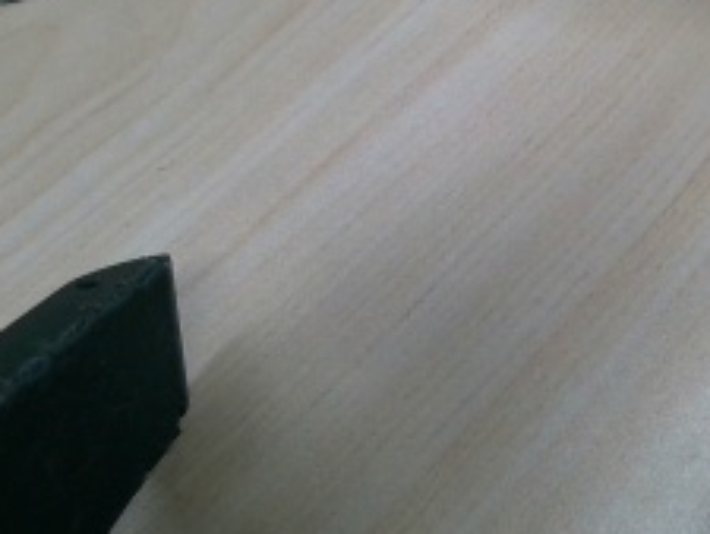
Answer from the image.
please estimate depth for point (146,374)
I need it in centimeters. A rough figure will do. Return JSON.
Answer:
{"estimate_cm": 8}
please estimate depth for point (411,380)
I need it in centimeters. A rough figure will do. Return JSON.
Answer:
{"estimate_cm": 10}
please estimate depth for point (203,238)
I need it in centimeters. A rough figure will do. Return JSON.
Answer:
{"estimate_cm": 11}
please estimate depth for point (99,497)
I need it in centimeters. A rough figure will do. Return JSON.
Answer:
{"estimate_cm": 7}
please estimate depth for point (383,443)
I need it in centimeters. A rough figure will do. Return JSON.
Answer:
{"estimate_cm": 10}
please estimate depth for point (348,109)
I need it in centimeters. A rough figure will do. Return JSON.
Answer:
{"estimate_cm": 12}
